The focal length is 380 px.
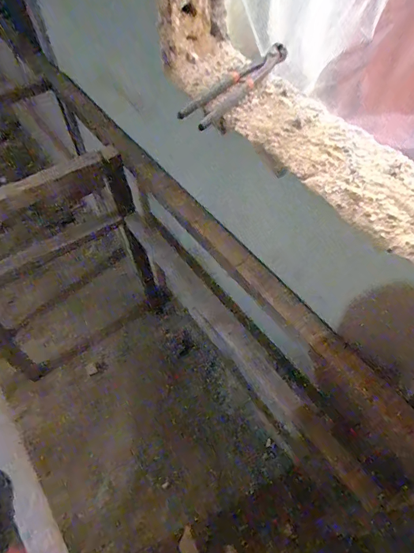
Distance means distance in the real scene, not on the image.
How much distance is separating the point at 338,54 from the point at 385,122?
34.2cm

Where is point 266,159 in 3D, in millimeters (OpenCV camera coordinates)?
(81, -158, 511)

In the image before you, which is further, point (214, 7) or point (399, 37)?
point (399, 37)

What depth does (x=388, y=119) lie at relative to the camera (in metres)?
1.596

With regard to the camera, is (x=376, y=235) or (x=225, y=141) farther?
(x=225, y=141)

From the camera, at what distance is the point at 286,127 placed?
529mm

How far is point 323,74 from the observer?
154.2cm

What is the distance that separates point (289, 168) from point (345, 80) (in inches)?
51.61

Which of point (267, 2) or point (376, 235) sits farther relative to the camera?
point (267, 2)

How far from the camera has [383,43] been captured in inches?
54.50

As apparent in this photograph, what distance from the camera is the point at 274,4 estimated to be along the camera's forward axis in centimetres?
175.0

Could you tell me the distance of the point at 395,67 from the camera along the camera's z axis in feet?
4.729

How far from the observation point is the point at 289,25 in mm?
1747

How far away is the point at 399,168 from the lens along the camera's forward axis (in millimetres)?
476

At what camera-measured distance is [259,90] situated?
574 mm

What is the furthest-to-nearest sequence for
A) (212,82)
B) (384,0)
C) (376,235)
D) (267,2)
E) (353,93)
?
(267,2), (353,93), (384,0), (212,82), (376,235)

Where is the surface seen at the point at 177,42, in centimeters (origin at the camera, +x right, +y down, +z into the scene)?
(-4.7, -36.8, 59.4)

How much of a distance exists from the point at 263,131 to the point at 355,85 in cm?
127.2

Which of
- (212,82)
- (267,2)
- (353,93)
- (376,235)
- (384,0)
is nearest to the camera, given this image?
(376,235)

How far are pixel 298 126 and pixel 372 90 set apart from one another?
49.96 inches

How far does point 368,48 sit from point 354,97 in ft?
0.686

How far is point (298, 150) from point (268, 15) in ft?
5.511

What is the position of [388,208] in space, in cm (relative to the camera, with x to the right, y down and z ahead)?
(21.3, -8.0, 44.1)
